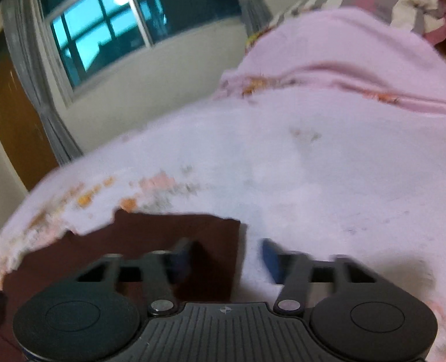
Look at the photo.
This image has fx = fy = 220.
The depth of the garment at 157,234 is 18 cm.
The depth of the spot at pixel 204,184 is 26 cm.
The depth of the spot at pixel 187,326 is 5 cm.
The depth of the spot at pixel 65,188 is 57 cm.
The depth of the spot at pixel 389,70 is 25 cm.
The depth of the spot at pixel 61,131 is 143 cm.
